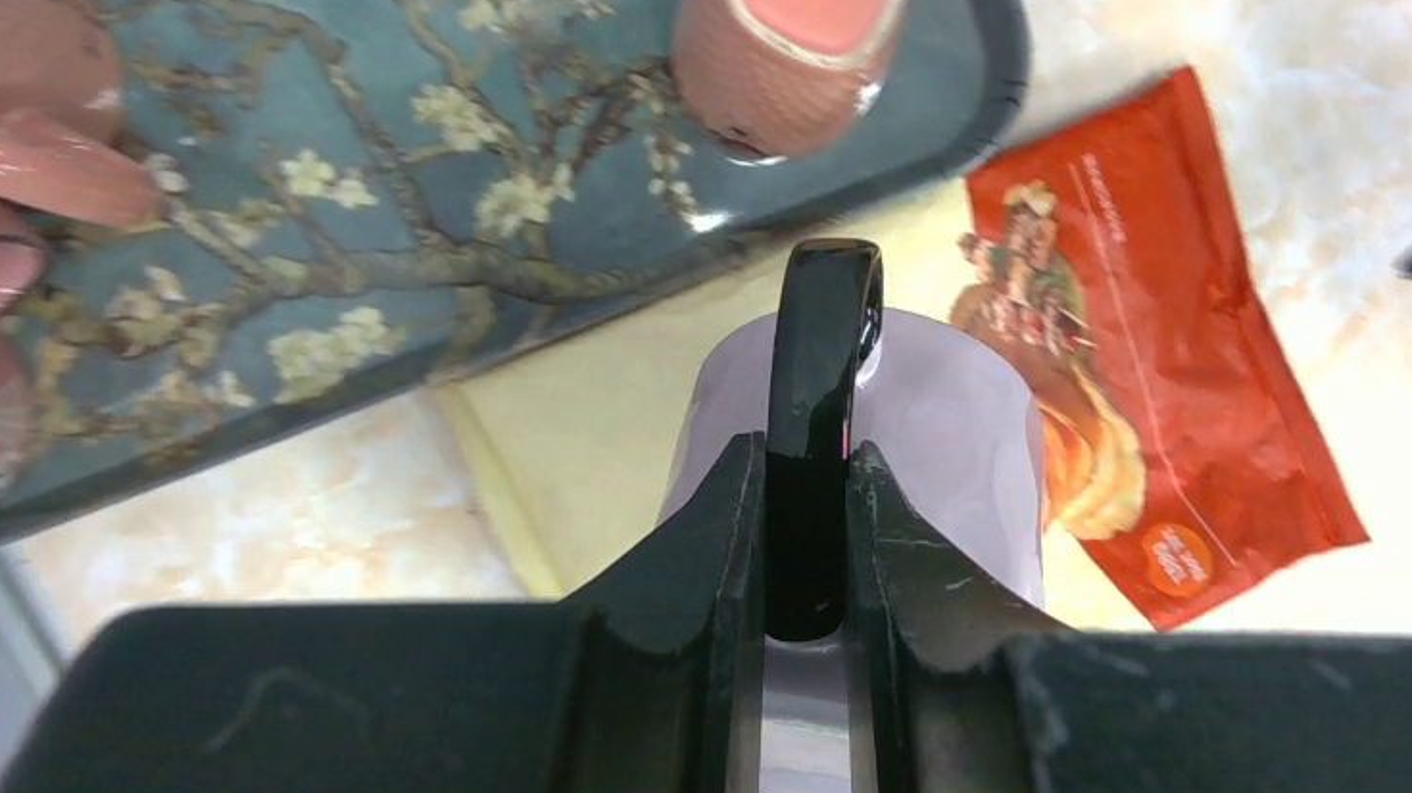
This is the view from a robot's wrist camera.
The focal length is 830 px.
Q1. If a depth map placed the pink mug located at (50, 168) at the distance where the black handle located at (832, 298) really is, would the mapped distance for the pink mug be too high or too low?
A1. too low

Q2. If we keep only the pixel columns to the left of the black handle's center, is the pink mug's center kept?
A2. yes

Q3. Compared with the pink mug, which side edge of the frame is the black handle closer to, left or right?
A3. right

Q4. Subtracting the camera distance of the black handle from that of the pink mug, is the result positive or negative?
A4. positive

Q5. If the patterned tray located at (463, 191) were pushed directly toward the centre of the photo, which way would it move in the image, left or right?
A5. right

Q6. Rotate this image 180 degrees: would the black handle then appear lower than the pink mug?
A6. no

